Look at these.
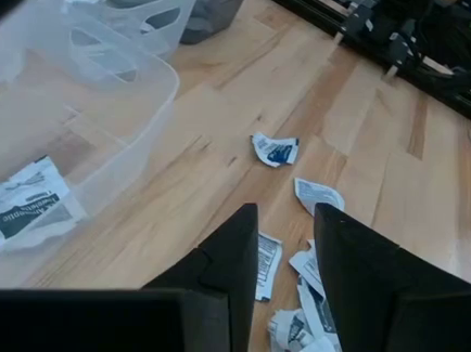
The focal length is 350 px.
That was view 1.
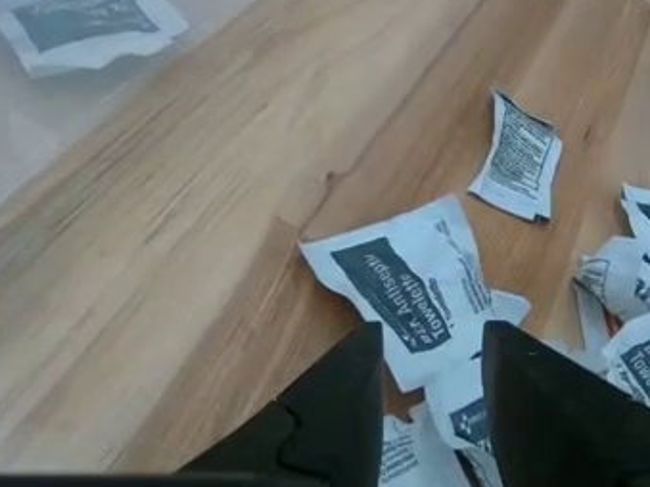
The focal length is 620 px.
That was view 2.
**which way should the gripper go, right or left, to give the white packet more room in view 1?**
Right.

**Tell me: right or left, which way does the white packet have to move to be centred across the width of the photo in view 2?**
Left.

